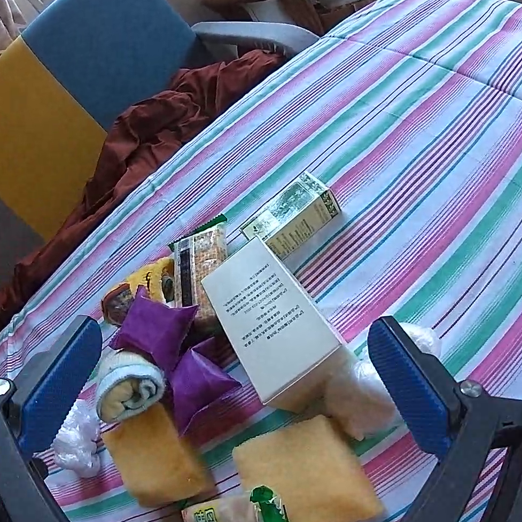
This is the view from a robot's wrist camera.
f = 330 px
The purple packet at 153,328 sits twenty-two centimetres from the camera.
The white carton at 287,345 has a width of five centimetres.
